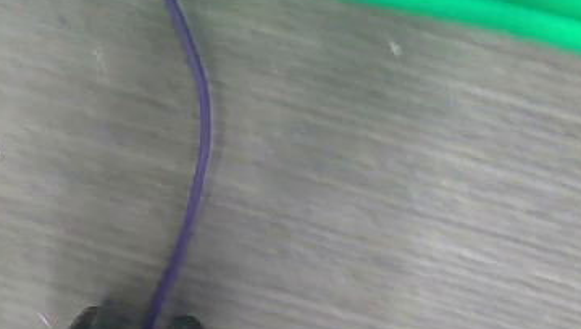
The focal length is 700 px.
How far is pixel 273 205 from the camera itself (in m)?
0.14

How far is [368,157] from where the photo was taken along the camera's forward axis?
0.476ft

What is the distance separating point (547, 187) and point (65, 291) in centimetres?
10.0

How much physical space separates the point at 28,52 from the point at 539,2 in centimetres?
8.8

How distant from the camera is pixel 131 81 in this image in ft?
0.45

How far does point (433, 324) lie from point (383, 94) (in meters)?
0.05

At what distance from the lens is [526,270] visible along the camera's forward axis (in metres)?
0.15

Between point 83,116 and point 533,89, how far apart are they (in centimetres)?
8.7

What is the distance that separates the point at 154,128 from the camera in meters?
0.14

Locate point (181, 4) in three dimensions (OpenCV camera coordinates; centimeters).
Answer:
(-2.1, -3.0, 13.5)

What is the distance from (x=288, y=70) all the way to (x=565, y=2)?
0.161 ft

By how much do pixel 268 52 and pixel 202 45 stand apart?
0.01 metres

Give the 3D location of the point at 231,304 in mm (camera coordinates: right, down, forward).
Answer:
(-13, 30, 147)

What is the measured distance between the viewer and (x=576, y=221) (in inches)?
6.03

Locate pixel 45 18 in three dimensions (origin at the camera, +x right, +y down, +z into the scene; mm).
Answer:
(-47, -28, 131)

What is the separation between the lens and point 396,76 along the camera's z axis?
5.62 inches

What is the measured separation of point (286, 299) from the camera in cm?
14.8

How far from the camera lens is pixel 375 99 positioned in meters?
0.14
